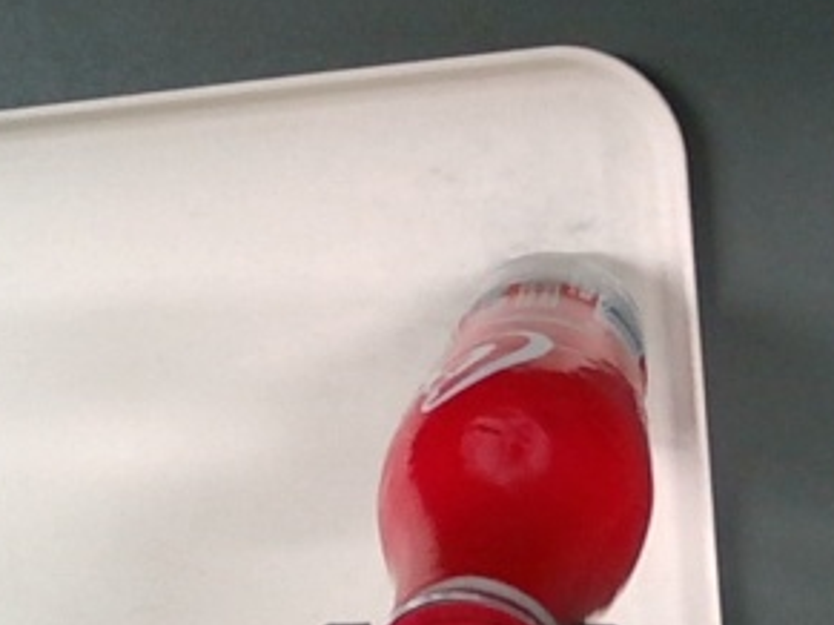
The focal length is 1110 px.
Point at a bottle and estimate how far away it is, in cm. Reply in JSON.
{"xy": [514, 497], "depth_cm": 17.9}
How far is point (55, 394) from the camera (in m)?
0.347
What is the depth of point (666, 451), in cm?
32.4
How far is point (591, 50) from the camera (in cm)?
30.4
